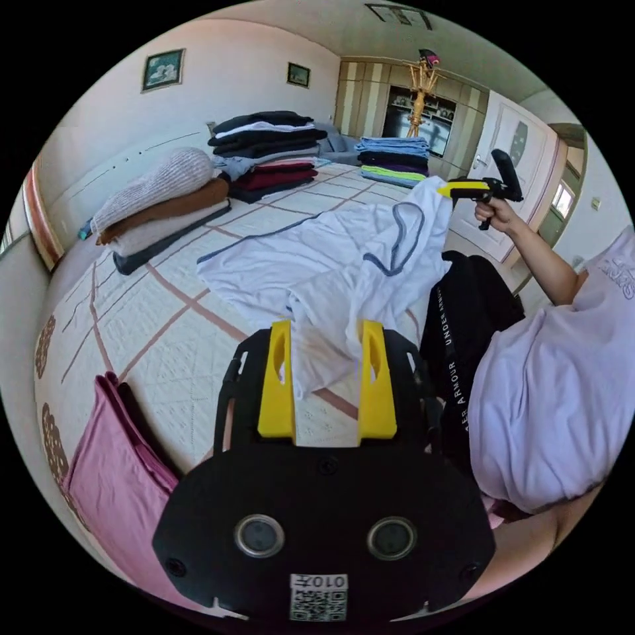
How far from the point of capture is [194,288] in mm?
354

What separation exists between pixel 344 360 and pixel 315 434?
115 millimetres

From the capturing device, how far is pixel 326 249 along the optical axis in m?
0.429

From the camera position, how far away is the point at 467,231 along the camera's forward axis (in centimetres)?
220.1

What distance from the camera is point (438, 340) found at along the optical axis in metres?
0.458

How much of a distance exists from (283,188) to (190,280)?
0.638 meters

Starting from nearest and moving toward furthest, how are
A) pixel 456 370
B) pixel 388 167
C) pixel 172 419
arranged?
pixel 172 419, pixel 456 370, pixel 388 167

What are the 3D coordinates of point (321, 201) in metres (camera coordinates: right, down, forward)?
(0.008, -0.491, 0.647)

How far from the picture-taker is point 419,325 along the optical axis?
37.5 cm

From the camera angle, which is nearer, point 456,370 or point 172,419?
point 172,419

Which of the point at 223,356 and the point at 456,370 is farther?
the point at 456,370

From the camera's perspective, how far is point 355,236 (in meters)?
0.472

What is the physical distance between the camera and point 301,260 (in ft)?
1.318

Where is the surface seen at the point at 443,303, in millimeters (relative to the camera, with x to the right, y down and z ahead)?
(381, -63, 493)

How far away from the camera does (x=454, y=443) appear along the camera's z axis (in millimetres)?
290

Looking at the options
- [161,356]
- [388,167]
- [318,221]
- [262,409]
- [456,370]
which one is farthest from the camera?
[388,167]

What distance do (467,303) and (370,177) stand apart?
3.588 ft

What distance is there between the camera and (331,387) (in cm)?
25.7

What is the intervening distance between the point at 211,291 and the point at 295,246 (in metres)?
0.224

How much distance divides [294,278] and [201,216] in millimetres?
465

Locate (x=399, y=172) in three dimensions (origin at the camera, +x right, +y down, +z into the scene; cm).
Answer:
(52.5, -98.5, 89.8)

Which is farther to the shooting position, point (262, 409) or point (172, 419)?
point (172, 419)
